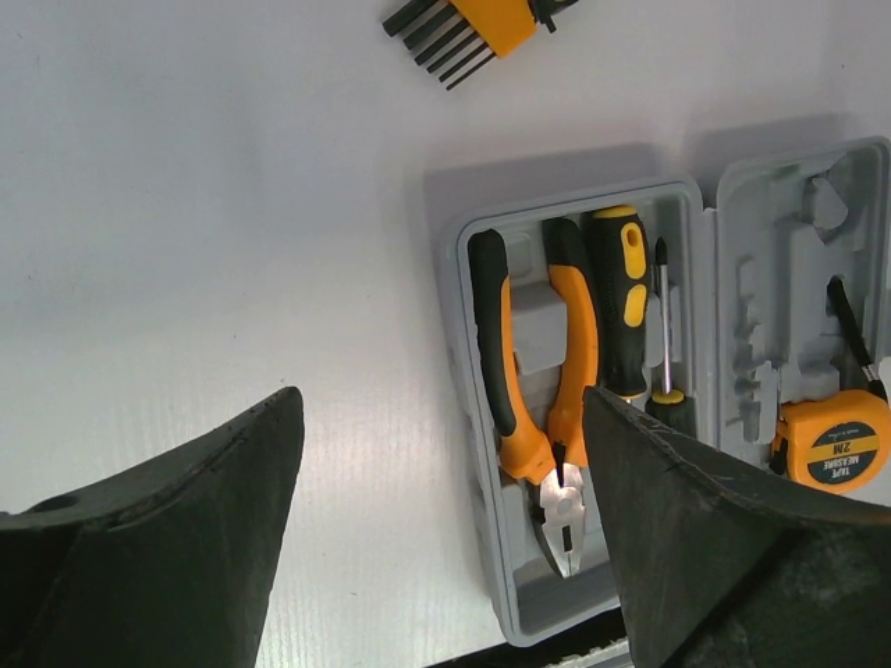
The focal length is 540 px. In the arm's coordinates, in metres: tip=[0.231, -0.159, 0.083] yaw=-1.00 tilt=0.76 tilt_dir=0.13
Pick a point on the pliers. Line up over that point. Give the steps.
Pliers: at (549, 459)
Going straight down, the gripper lands at: (375, 349)
Gap right in the picture ≈ 0.067 m
Gap up in the picture ≈ -0.050 m
Picture right, in the arm's axes = (cos(yaw), sin(yaw)) = (cos(-1.00), sin(-1.00)) = (0.540, -0.841)
Picture up, in the arm's axes = (-sin(yaw), cos(yaw)) = (0.841, 0.540)
Move = gap right × picture right + gap up × picture up = 0.067 × (0.540, -0.841) + (-0.050) × (0.841, 0.540) = (-0.006, -0.083) m
New position = tip + move = (0.231, -0.159) + (-0.006, -0.083) = (0.225, -0.242) m
Distance to move = √((-0.006)² + (-0.083)²) = 0.083 m
Lined up to begin with (within 0.02 m)? 0.083 ≥ 0.02, so no
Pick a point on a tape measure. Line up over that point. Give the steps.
Tape measure: at (830, 446)
Going straight down, the gripper lands at: (375, 349)
Gap right in the picture ≈ 0.245 m
Gap up in the picture ≈ -0.073 m
Picture right, in the arm's axes = (cos(yaw), sin(yaw)) = (cos(-1.00), sin(-1.00)) = (0.540, -0.841)
Picture up, in the arm's axes = (-sin(yaw), cos(yaw)) = (0.841, 0.540)
Move = gap right × picture right + gap up × picture up = 0.245 × (0.540, -0.841) + (-0.073) × (0.841, 0.540) = (0.071, -0.245) m
New position = tip + move = (0.231, -0.159) + (0.071, -0.245) = (0.302, -0.404) m
Distance to move = √(0.071² + (-0.245)²) = 0.255 m
Lined up to begin with (within 0.02 m)? 0.255 ≥ 0.02, so no
